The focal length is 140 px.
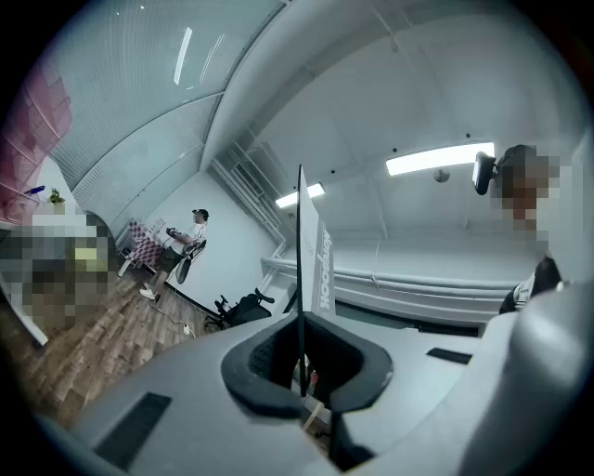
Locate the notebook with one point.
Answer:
[300, 269]

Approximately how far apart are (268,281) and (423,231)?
154.60 inches

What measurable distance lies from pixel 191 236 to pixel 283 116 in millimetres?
2484

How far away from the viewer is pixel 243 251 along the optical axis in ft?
11.478

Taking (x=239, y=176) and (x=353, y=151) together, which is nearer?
(x=353, y=151)

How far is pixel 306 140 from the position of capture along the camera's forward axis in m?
2.158

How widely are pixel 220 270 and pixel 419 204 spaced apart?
4.286m

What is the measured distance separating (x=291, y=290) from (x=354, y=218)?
93.39 inches

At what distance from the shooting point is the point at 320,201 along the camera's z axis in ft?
10.120

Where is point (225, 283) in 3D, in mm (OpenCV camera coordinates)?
(-1800, 1076, 3067)

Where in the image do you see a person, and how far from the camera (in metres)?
(178,252), 1.715 metres

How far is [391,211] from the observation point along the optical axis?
2352mm

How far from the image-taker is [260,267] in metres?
3.855

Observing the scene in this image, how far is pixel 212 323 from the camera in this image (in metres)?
2.420

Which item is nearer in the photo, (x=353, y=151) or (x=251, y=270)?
(x=353, y=151)

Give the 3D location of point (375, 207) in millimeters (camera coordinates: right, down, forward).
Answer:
(1459, -594, 2479)

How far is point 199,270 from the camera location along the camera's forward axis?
2639 millimetres

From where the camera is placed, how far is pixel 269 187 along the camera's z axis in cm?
348.7

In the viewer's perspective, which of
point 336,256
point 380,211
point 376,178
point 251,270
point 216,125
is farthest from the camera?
point 251,270
